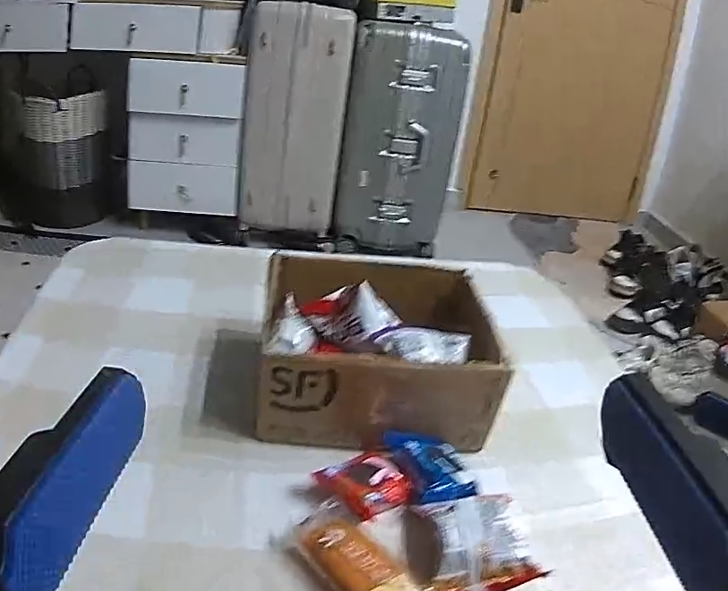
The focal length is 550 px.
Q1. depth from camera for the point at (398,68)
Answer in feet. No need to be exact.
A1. 5 ft.

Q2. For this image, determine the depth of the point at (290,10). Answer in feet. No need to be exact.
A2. 5 ft.

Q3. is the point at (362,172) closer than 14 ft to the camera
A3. Yep.

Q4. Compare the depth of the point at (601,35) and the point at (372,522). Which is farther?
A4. The point at (601,35).

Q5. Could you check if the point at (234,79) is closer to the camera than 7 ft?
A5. Yep.

